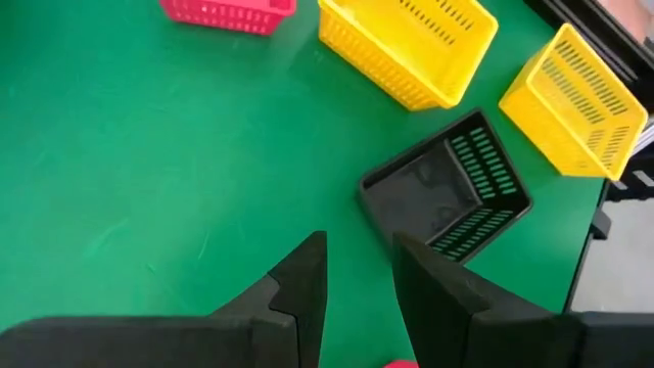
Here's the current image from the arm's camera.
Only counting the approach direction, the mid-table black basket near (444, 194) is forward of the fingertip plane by 24 cm.
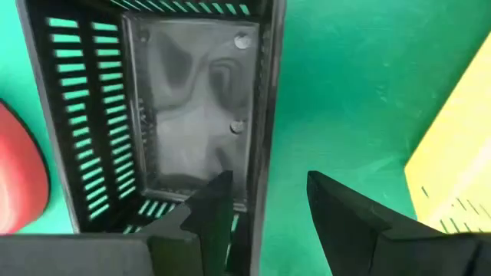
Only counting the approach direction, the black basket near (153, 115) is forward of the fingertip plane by 7 cm.
